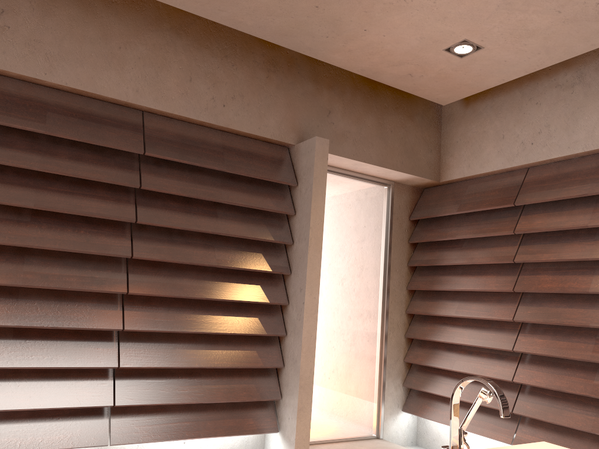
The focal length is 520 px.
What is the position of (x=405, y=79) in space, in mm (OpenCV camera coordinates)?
(708, -975, 3479)

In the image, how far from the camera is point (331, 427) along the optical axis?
3722 millimetres

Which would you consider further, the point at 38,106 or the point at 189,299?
the point at 189,299

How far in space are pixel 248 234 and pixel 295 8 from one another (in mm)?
1292

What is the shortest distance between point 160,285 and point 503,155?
248 centimetres

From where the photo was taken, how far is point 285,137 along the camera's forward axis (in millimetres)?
3406

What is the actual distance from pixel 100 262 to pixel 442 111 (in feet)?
9.51

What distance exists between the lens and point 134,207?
9.21 ft

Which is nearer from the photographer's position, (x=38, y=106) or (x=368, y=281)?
(x=38, y=106)

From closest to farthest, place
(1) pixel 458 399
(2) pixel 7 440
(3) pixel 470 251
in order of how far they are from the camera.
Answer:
(1) pixel 458 399, (2) pixel 7 440, (3) pixel 470 251

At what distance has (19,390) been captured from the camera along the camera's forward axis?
2445 mm

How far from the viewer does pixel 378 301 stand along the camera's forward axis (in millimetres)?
4060

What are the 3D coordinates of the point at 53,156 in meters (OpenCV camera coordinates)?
(-1.24, -0.34, 2.62)

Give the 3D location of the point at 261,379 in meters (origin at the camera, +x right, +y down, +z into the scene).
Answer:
(-0.23, 0.93, 3.13)

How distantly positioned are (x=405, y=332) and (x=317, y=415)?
0.99 meters

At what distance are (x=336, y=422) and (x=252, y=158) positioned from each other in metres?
2.00

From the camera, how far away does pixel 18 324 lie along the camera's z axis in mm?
2433

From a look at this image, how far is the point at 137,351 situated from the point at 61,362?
371mm

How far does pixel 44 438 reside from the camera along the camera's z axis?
2465 mm

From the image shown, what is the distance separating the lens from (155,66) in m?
2.98

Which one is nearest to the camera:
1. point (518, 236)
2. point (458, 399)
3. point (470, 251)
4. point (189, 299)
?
point (458, 399)

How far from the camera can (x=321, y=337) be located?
375 centimetres

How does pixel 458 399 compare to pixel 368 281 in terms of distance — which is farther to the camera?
pixel 368 281
